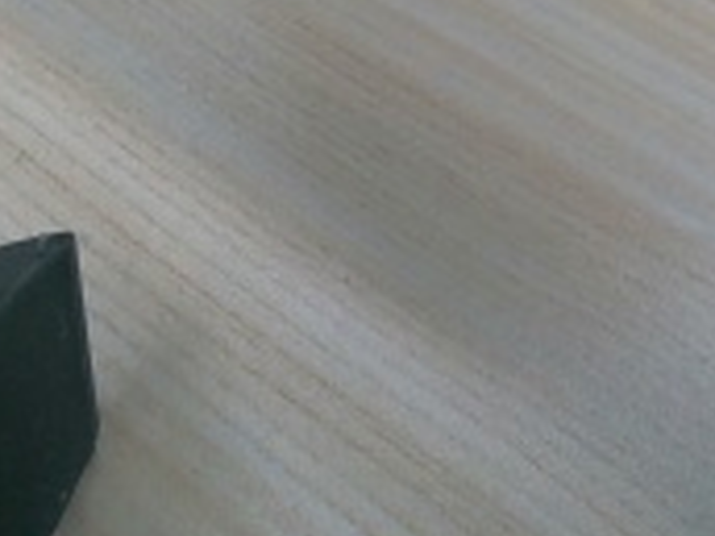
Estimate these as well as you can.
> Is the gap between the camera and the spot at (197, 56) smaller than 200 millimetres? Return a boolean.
True
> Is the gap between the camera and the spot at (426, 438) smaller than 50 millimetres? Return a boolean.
False
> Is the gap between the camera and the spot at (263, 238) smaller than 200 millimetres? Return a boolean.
True
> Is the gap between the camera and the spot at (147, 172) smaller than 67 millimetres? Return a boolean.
False
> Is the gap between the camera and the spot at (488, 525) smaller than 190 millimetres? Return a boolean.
True
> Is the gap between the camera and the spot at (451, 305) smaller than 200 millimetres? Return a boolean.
True
